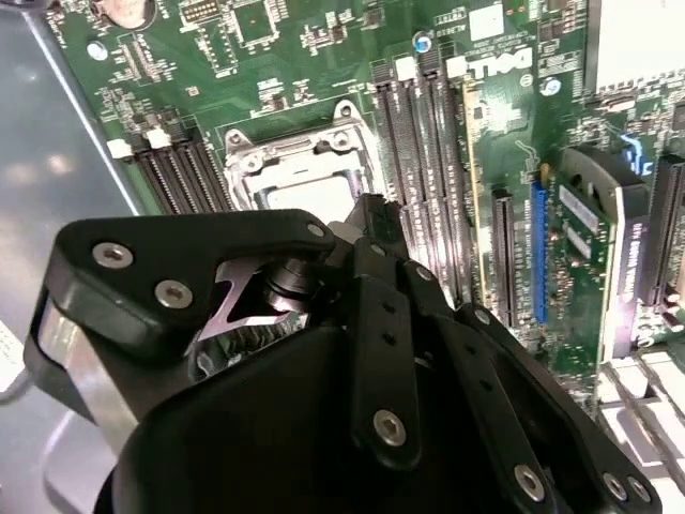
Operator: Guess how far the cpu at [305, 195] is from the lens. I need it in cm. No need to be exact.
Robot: 22 centimetres
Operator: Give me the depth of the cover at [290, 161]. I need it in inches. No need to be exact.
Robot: 8 inches
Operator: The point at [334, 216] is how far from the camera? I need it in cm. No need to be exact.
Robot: 22 centimetres
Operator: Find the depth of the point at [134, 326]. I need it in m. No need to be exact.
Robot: 0.07 metres
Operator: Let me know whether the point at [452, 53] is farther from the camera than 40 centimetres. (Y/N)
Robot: N
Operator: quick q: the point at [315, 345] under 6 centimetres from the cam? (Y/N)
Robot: N
